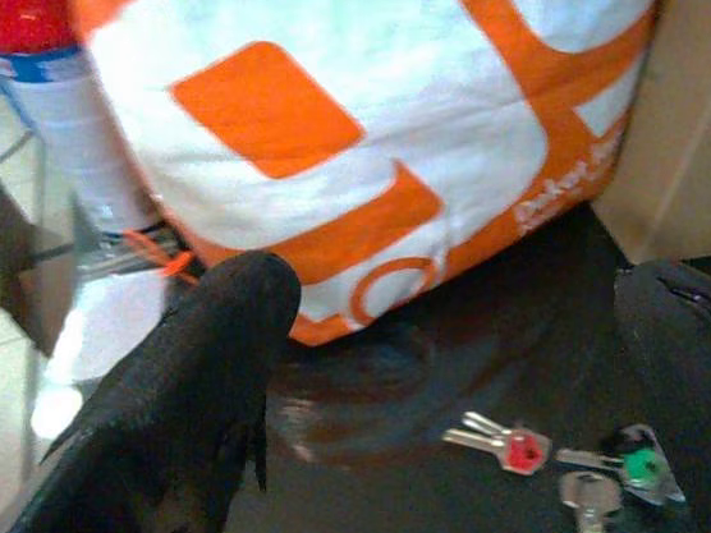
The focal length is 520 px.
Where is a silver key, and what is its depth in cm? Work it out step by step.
Position in the image: (521, 449)
Edges: (452, 428), (547, 460)
Span in pixels = √((547 - 452)² + (460 - 428)²) = 100 px
True span ≈ 5.1 cm
Distance = focal length · true span / span in pixels = 520 · 5.1 / 100 = 26.5 cm
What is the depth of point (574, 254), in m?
0.369
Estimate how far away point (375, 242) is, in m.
0.273
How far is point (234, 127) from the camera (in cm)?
21.6
